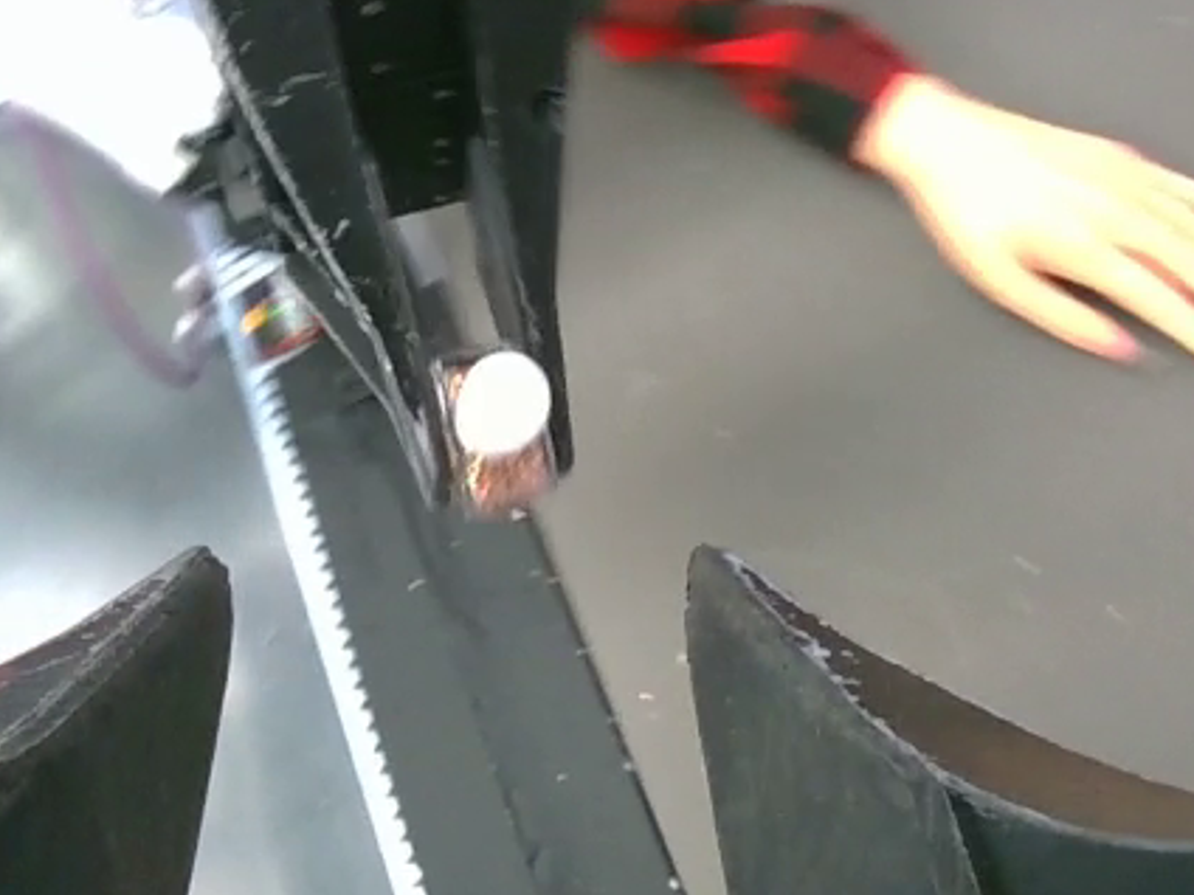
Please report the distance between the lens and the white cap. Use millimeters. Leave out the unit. 191
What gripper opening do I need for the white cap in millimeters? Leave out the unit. 17
